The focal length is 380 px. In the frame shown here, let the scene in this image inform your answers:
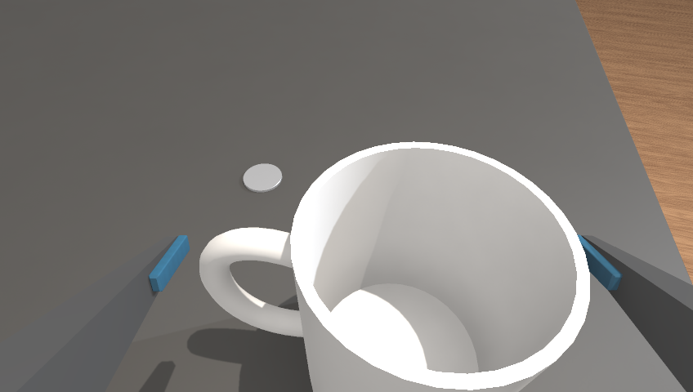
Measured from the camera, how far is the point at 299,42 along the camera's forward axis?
0.368m

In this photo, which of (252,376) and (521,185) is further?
(252,376)

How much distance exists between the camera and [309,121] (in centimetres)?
28.3

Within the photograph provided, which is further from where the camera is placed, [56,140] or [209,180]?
[56,140]

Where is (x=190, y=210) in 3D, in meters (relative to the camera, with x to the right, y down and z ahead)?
(-0.092, 0.008, 0.223)

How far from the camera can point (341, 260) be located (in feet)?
0.507

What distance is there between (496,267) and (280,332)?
0.285 feet

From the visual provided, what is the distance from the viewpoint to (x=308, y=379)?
0.161 m

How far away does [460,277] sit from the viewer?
161 millimetres

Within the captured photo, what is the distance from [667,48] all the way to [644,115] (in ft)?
2.260

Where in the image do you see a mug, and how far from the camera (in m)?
(418, 273), 0.178 m

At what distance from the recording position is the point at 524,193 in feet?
0.375

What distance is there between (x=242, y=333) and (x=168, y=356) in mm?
32

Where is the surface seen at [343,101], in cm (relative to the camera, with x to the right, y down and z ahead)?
(-0.2, -7.5, 30.1)

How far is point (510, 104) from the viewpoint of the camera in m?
0.303

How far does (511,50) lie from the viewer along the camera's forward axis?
0.365 meters

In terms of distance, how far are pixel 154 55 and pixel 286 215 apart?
0.761ft

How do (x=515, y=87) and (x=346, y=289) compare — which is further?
(x=515, y=87)

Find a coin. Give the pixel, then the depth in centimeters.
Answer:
[262,177], 23.9 centimeters
